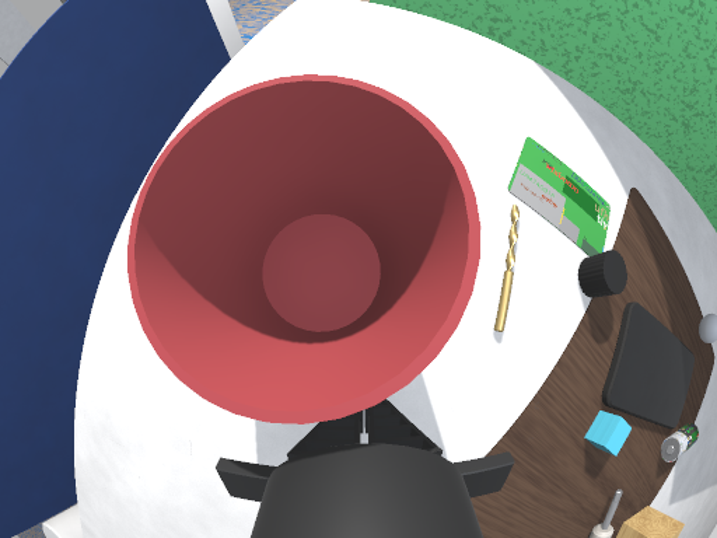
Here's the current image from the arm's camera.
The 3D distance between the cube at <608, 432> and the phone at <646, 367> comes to 6.4cm.
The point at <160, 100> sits 24.8cm from the camera.
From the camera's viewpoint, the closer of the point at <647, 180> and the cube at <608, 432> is the cube at <608, 432>.
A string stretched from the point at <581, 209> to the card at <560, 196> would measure 2.0cm.
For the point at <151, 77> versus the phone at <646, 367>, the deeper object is the point at <151, 77>.
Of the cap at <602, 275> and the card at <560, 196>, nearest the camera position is the cap.
